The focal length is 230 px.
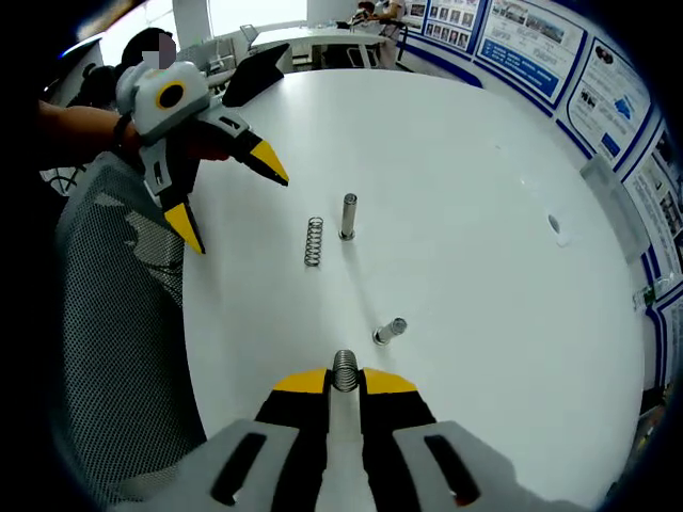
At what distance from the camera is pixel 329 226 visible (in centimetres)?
24.8

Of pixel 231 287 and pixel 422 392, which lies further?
pixel 231 287

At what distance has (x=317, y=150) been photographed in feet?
1.01

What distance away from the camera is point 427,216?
0.26 m

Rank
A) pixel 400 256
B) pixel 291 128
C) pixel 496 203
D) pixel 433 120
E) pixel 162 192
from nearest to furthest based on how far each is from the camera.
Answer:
pixel 162 192, pixel 400 256, pixel 496 203, pixel 291 128, pixel 433 120

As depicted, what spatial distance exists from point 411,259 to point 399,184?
0.373ft

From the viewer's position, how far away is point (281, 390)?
0.08 m

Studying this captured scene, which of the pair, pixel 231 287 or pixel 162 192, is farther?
pixel 231 287

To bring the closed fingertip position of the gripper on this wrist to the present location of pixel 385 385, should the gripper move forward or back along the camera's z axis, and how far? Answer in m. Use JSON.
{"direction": "back", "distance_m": 0.041}

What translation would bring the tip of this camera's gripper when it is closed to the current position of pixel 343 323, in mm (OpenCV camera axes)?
(-6, -6, 78)

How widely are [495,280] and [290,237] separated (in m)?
0.25

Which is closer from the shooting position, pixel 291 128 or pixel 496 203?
pixel 496 203

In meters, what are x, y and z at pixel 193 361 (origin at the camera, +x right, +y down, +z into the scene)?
(-0.154, 0.099, 0.174)

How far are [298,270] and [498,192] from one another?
34.0cm

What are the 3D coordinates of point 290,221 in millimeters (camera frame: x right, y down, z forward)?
(-63, -48, 249)

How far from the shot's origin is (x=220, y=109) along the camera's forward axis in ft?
0.55

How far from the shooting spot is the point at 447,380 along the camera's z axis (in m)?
0.18

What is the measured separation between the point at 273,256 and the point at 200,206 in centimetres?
14.5

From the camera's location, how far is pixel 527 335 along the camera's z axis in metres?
0.20

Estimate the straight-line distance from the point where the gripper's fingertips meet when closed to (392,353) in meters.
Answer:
0.08

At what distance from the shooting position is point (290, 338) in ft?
0.64

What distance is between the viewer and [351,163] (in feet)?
0.97

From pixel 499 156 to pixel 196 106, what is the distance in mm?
528

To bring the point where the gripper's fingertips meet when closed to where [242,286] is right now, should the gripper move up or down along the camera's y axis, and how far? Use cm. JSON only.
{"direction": "up", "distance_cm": 3.8}

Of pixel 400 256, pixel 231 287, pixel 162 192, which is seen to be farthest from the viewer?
pixel 400 256

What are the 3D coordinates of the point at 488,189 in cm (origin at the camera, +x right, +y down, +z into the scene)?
(23.3, -12.1, 30.0)

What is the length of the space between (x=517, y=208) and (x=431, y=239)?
0.20 metres
